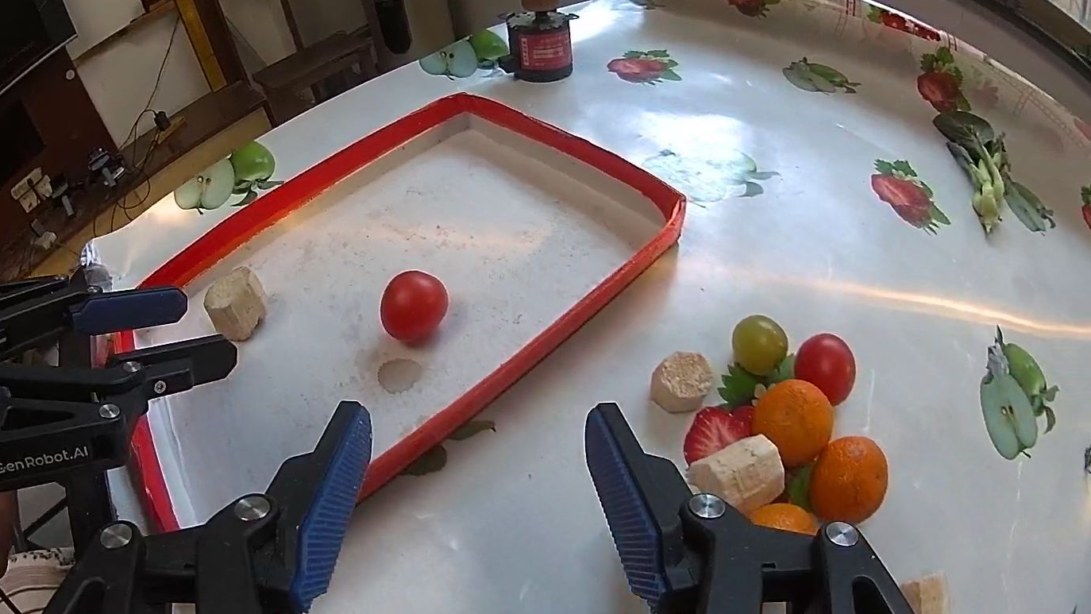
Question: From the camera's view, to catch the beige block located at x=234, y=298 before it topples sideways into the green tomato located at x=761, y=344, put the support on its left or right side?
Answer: right

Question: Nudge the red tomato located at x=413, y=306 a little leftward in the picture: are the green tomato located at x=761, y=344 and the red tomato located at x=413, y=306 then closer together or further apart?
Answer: further apart

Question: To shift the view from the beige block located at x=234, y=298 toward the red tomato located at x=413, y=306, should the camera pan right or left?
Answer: right

